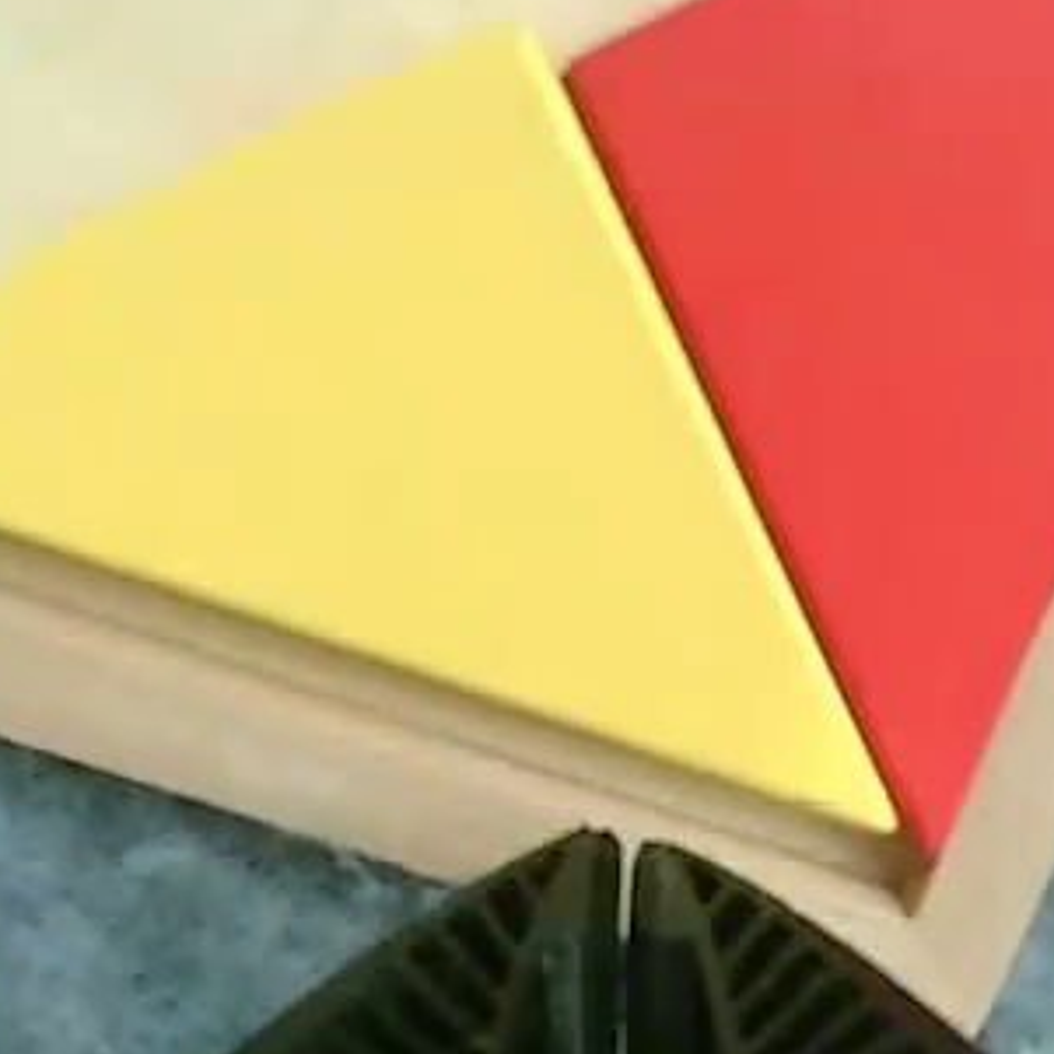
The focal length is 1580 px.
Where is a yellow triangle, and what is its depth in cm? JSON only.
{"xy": [358, 390], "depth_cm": 12.4}
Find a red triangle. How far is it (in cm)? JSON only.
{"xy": [919, 162], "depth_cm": 11.9}
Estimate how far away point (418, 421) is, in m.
0.124
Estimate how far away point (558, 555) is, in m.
0.126
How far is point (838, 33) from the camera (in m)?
0.118
